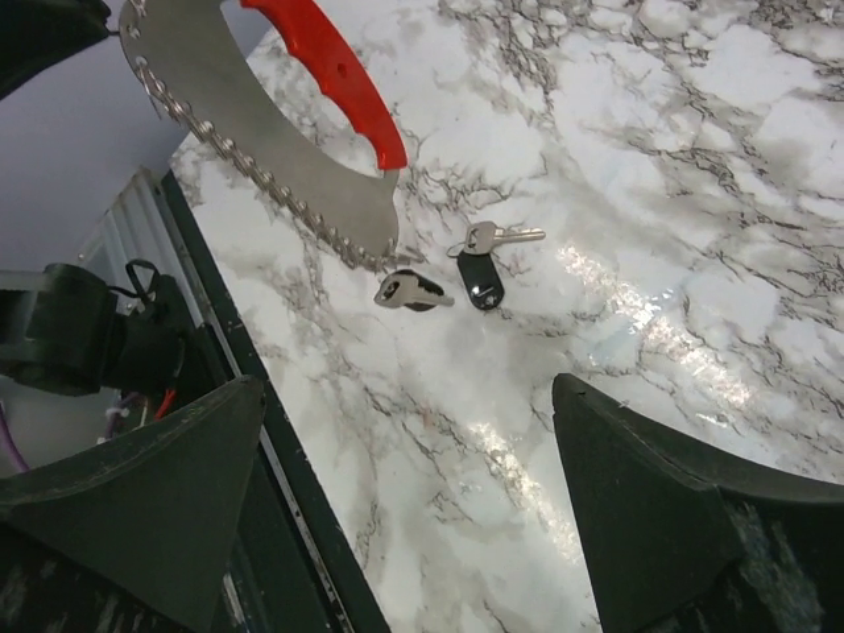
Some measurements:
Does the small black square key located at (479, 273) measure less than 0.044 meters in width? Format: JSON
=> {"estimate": true}
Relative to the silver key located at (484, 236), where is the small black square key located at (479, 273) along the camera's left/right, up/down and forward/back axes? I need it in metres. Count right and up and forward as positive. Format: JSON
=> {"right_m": -0.004, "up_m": -0.024, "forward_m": -0.007}
